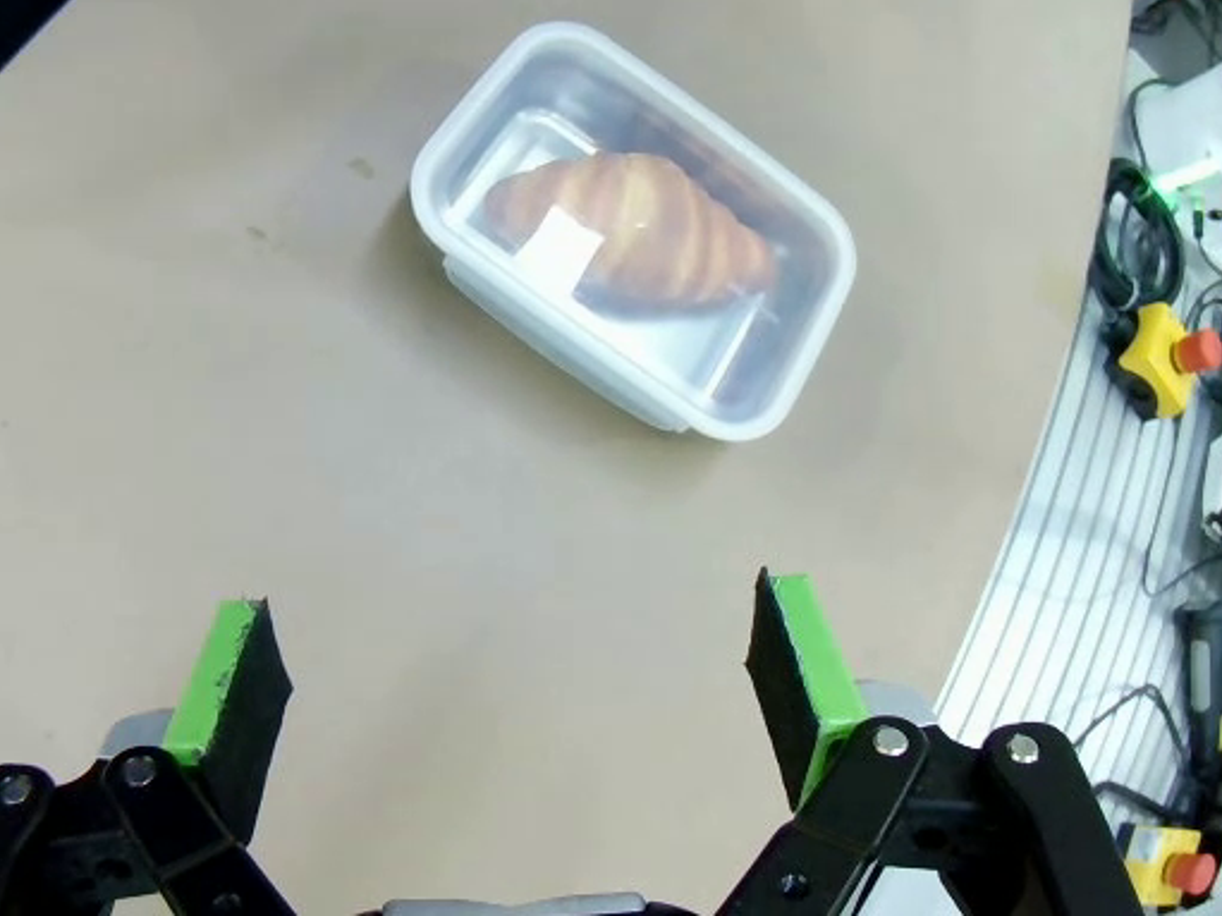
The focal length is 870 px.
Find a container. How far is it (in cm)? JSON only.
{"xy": [601, 211], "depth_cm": 38.5}
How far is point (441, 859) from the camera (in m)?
0.342
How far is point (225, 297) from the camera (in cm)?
38.1
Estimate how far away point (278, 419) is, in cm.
37.4
